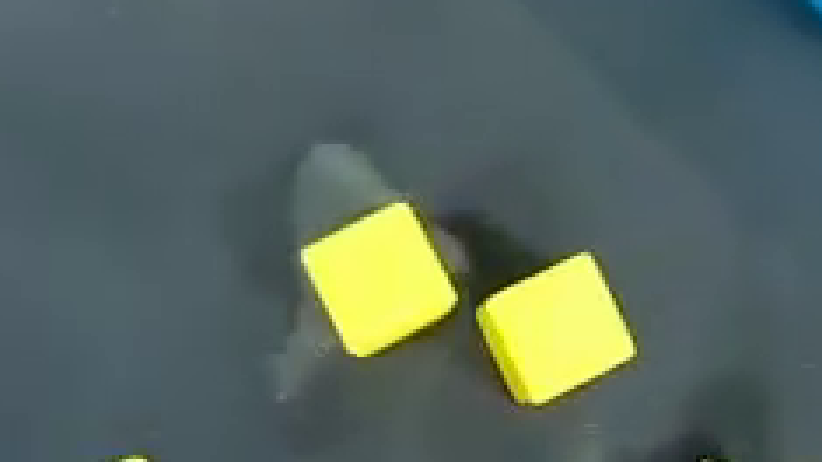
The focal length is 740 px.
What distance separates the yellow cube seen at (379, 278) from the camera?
7.3 inches.
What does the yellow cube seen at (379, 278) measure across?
1.2 inches.
